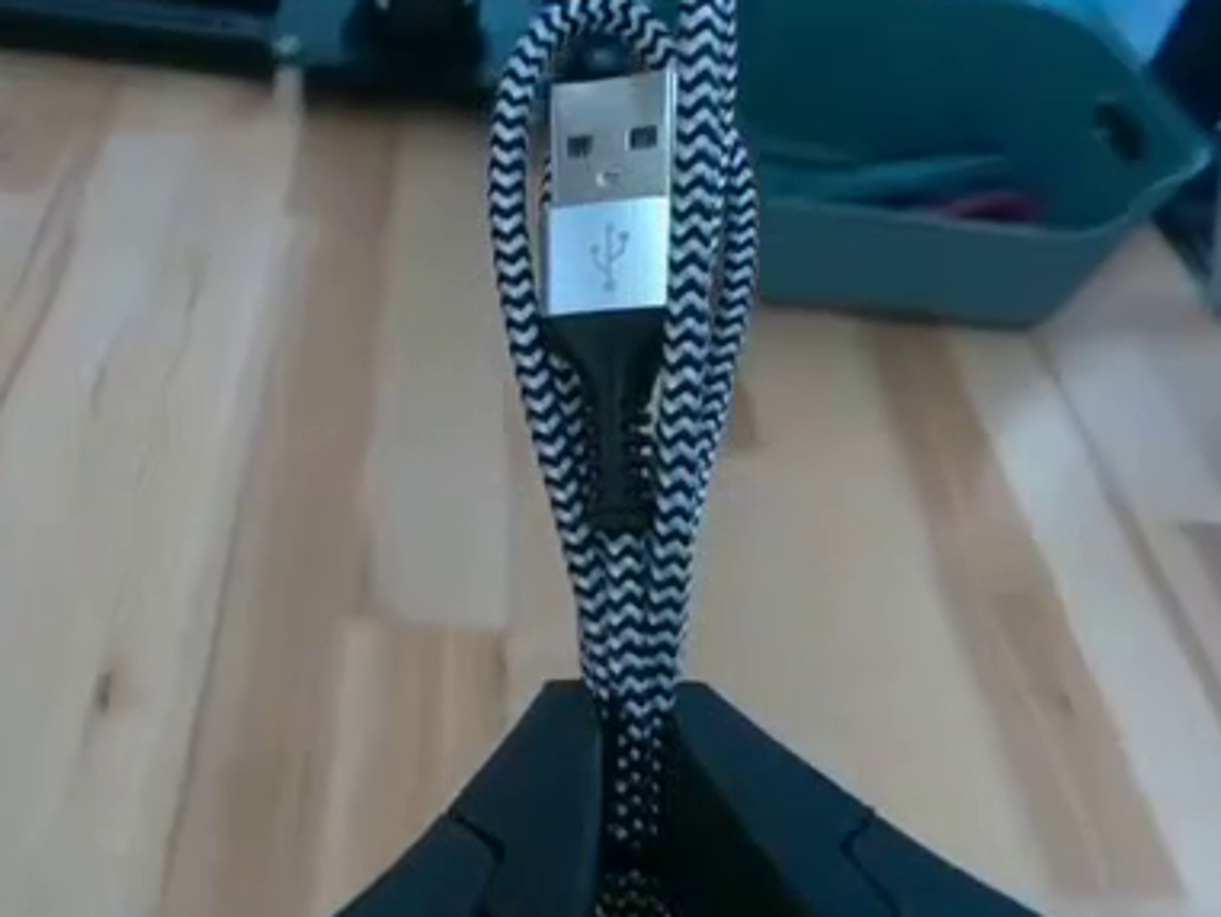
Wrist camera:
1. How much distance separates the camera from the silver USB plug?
9.2 cm
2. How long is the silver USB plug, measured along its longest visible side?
2.0 cm
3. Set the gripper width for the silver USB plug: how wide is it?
1.1 cm
